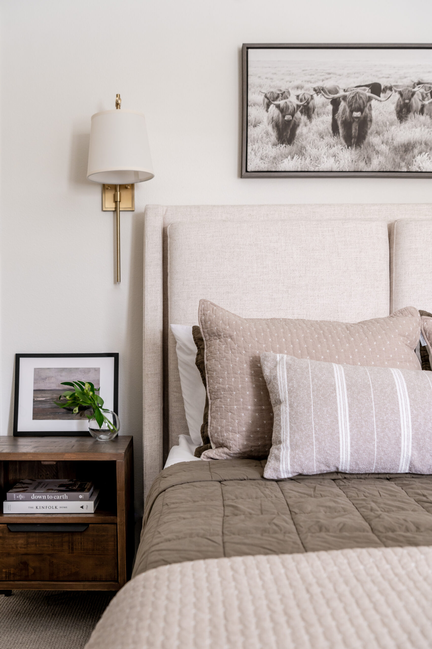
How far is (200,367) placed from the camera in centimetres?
139

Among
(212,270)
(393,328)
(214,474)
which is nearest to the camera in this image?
(214,474)

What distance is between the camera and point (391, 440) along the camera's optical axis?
107cm

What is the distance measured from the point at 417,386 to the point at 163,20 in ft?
5.41

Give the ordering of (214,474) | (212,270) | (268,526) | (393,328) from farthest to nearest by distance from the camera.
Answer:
(212,270) > (393,328) > (214,474) > (268,526)

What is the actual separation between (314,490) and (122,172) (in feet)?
4.35

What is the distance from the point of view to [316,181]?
183 cm

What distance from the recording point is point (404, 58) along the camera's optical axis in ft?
5.86

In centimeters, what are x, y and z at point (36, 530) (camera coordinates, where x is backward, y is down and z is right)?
(-146, 65, -57)

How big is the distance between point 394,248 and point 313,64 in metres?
0.79

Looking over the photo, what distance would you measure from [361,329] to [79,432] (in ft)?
3.64

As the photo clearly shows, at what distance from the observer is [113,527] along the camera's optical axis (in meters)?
1.46

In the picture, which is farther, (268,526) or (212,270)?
(212,270)

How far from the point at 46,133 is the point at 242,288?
1.00m

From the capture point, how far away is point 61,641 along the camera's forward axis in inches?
55.1

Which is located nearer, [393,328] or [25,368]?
[393,328]

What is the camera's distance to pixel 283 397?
3.65 ft

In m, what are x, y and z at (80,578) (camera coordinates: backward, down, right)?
(-1.45, 0.80, -0.43)

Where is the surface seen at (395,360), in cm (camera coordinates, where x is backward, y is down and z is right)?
(-126, 10, 49)

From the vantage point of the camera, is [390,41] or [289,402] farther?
[390,41]

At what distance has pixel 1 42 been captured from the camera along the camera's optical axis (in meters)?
1.79

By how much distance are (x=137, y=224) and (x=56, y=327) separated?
52 cm

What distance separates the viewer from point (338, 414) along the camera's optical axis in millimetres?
1073
